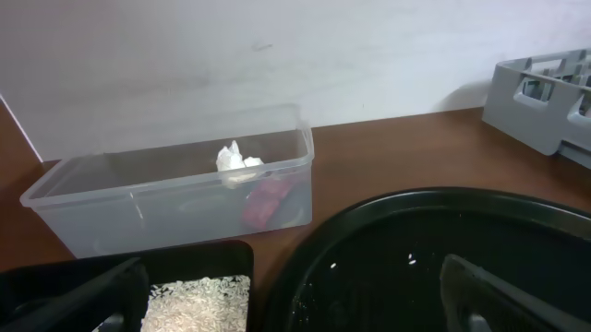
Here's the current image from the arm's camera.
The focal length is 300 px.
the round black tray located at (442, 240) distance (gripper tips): 27.6 cm
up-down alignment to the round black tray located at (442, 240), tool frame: down 13.8 cm
